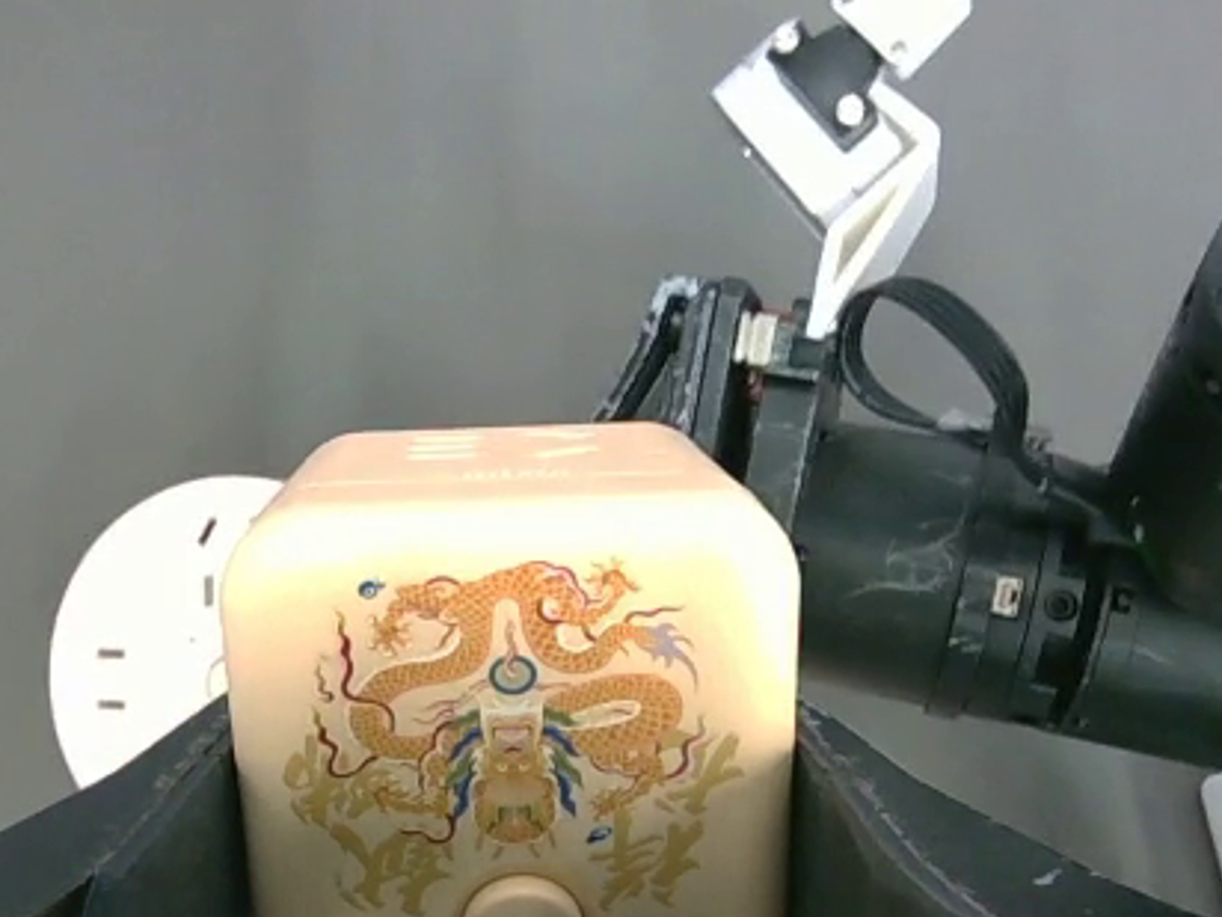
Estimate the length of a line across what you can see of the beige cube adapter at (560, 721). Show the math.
Real size ≈ 5.6 cm
Edge pixels: (234, 736), (794, 711)
Apparent size = √((794 − 234)² + (736 − 711)²) = 561 px
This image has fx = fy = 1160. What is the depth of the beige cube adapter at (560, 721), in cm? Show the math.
Depth = focal length × real size ÷ apparent size = 1160 × 5.6 ÷ 561 = 11.6 cm
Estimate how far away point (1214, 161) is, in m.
0.398
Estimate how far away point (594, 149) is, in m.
0.380
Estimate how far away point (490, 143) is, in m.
0.378
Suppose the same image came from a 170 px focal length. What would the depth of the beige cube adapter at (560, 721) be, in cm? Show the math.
Depth = focal length × real size ÷ apparent size = 170 × 5.6 ÷ 561 = 1.7 cm
